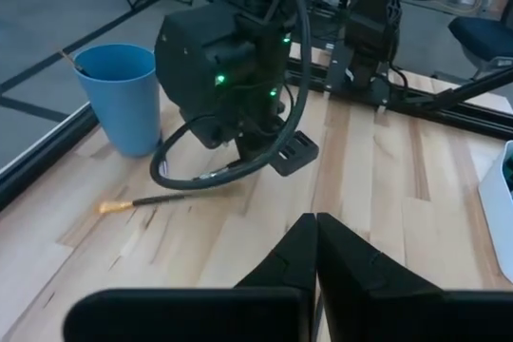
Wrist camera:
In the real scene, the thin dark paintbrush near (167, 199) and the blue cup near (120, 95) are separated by 12.8 centimetres, point to point.
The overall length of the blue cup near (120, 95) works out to 13.5 centimetres.
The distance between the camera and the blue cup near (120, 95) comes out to 32.4 centimetres.
